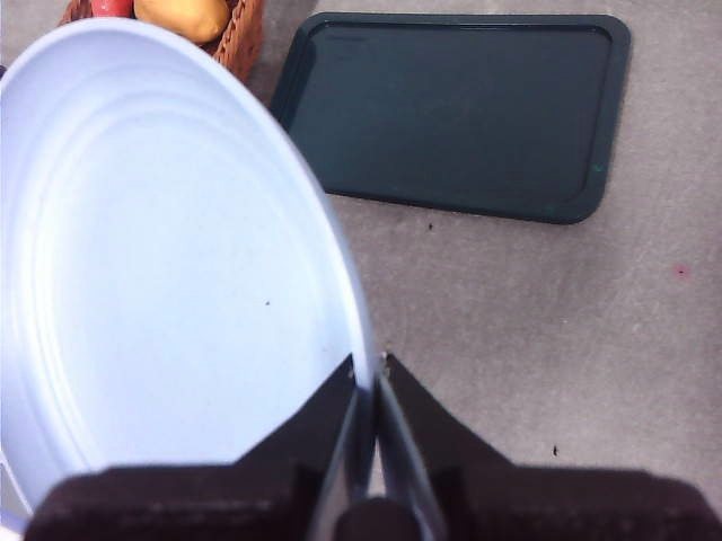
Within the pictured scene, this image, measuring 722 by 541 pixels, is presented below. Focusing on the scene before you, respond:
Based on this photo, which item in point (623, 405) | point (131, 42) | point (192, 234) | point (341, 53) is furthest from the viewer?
point (341, 53)

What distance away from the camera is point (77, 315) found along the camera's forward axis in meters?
0.199

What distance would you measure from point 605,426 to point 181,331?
0.247m

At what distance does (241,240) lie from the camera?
0.519 feet

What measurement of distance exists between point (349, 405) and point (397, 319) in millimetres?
254

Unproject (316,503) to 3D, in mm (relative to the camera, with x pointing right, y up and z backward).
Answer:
(-8, -34, -74)

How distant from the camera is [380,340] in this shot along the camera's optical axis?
1.159 feet

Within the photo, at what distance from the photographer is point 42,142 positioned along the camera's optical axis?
18.0cm

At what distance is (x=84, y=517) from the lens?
53mm

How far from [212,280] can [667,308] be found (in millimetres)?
272

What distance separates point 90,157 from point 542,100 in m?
0.306

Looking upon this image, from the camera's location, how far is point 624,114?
1.158 ft

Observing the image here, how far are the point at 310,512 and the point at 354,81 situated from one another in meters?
0.402

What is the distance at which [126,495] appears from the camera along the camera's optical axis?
5.4cm

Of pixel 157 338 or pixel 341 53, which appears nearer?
pixel 157 338

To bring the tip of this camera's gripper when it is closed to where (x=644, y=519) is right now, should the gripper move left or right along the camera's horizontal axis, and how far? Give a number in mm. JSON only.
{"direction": "right", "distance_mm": 29}

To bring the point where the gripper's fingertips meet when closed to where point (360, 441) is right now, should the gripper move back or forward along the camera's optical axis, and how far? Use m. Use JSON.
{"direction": "back", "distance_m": 0.021}

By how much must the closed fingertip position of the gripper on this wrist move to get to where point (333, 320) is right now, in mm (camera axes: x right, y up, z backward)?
(-10, 11, -10)

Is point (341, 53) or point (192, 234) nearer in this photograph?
point (192, 234)

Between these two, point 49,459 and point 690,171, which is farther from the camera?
point 690,171

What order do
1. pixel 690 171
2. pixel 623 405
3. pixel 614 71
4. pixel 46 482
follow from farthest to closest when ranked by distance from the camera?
pixel 614 71, pixel 690 171, pixel 623 405, pixel 46 482

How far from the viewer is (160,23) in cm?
42.6

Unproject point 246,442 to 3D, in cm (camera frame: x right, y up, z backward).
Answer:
(-4.1, -5.7, -16.8)

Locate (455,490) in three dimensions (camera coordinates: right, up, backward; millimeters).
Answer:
(11, -28, -63)

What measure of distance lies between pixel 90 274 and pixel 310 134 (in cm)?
26.0

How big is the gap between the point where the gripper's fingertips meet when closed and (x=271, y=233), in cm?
5.0

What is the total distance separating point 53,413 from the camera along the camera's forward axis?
0.206 metres
